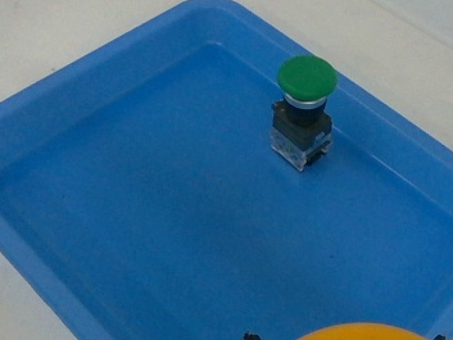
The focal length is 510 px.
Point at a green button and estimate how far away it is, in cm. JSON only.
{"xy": [307, 77], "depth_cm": 32.1}
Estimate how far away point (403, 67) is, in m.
0.449
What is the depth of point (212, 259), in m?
0.335
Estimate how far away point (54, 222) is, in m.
0.339
